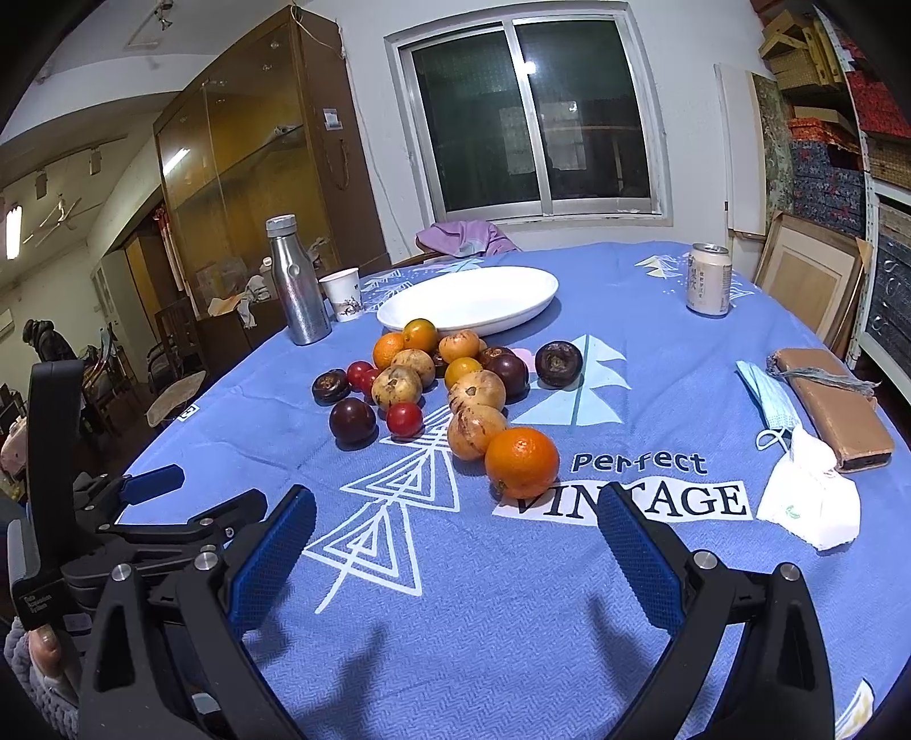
- Suppose the paper cup is pushed on its left side, camera view. Does it slide toward the dark purple fruit seen at <558, 361>?
- Yes.
- Imagine walking toward the camera from a point far beyond both objects along its line of sight. Which would you reach first, the orange seen at <523, 458> or the paper cup?
- The paper cup.
- Relative to the paper cup, does the orange seen at <523, 458> belong to the foreground or the background of the shot?
- The foreground.
- After mirroring the image horizontally, which of the two has the smaller x coordinate, the paper cup or the orange seen at <523, 458>?
- The orange.
